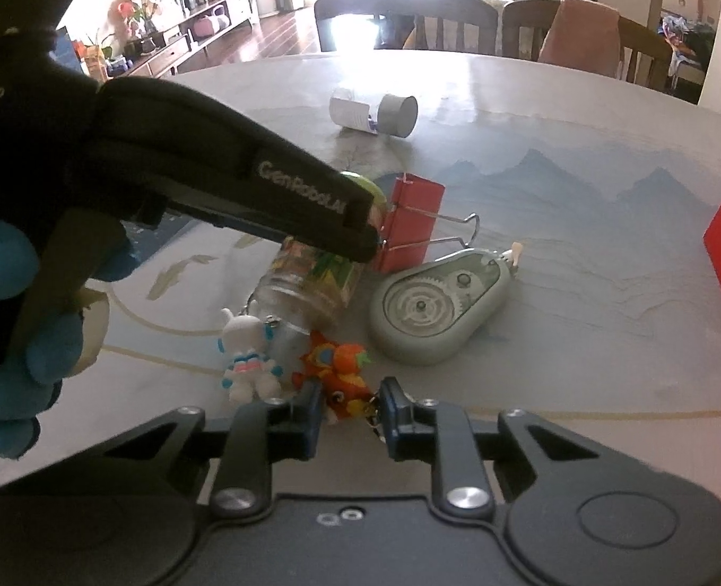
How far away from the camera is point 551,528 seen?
4.6cm

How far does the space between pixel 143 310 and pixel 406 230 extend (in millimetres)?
169

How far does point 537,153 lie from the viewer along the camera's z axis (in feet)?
0.946

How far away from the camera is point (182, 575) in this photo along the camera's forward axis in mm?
38

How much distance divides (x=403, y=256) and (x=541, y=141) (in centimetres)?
19.6

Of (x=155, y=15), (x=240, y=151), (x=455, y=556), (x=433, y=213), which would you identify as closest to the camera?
(x=455, y=556)

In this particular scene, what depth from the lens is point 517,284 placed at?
21.2 centimetres

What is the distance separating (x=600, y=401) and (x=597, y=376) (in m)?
0.014

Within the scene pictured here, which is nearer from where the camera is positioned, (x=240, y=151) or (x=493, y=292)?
(x=240, y=151)

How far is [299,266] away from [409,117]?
0.195 m

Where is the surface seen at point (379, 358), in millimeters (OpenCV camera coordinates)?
(9, 32, 191)

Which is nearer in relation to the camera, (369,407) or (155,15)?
(369,407)

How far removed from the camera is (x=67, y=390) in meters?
0.192

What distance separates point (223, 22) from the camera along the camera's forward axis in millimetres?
2938

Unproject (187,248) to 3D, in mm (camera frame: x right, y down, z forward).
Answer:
(-121, -31, 257)

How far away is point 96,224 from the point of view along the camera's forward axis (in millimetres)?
73

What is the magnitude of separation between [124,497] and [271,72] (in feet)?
1.695

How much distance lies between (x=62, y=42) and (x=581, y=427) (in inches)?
102.60

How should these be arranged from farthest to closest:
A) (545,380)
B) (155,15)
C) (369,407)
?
(155,15), (545,380), (369,407)

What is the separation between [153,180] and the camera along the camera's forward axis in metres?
0.069

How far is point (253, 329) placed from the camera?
0.181m

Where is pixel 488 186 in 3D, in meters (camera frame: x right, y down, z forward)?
(0.091, -0.076, 0.266)

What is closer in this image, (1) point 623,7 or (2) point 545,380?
(2) point 545,380
